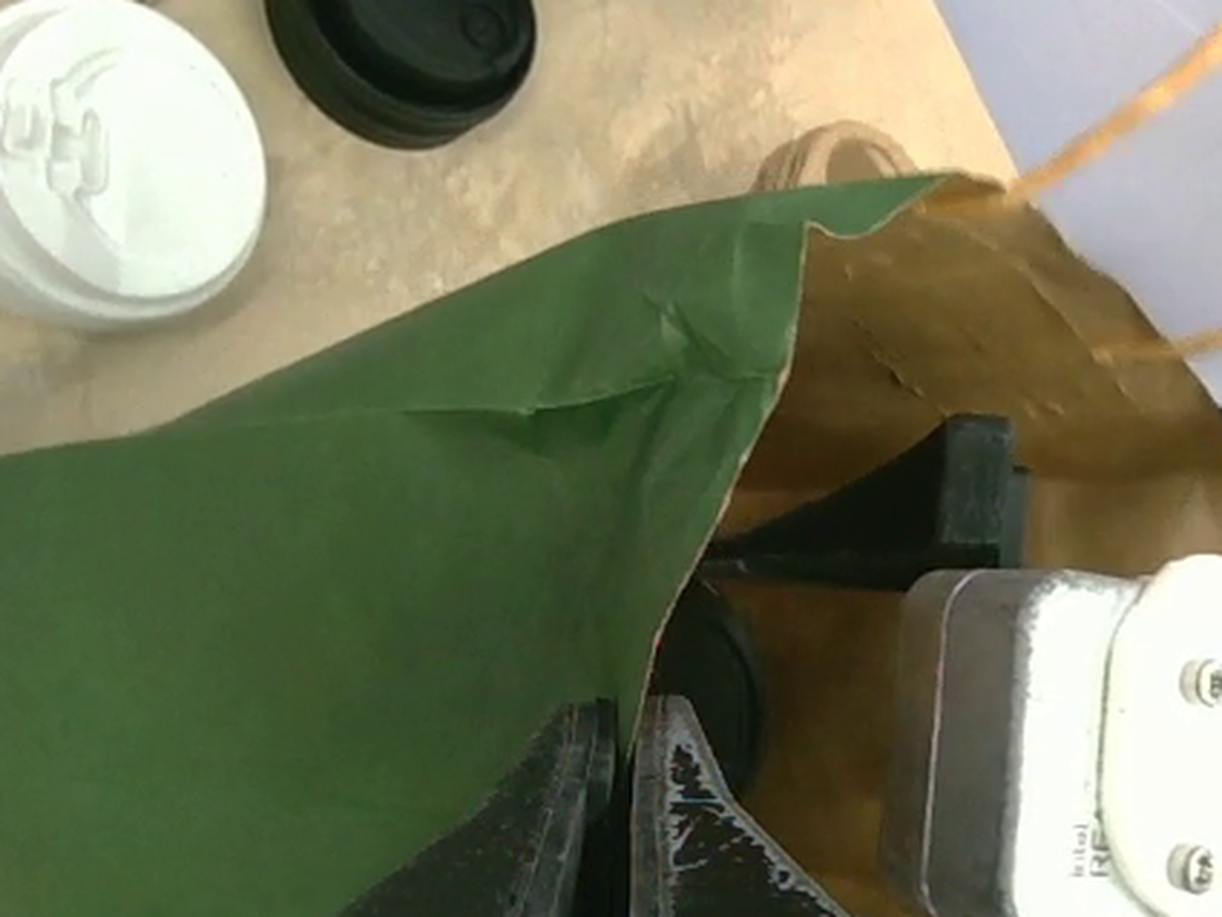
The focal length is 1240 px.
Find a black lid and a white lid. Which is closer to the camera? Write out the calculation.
Black lid: at (401, 7), depth: about 40.0 cm
White lid: at (87, 156), depth: about 32.6 cm
Depths: 32.6 < 40.0
Closer: white lid
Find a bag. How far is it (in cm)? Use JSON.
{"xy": [202, 645], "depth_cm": 18.1}
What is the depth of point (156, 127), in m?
0.34
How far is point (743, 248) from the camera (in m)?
0.15
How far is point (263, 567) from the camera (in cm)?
17.6
